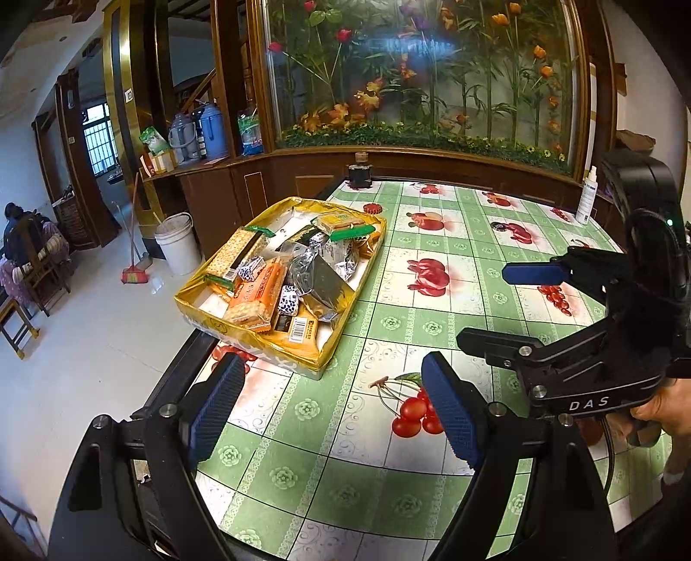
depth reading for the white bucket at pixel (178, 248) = 1.662 m
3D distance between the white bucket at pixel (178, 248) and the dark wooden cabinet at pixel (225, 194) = 0.597 m
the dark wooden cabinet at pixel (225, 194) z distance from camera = 1.414 m
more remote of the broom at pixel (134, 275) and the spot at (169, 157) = the broom at pixel (134, 275)
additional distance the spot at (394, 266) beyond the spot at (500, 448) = 0.328 m
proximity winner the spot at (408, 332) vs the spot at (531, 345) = the spot at (531, 345)
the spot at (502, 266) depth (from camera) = 0.365 m
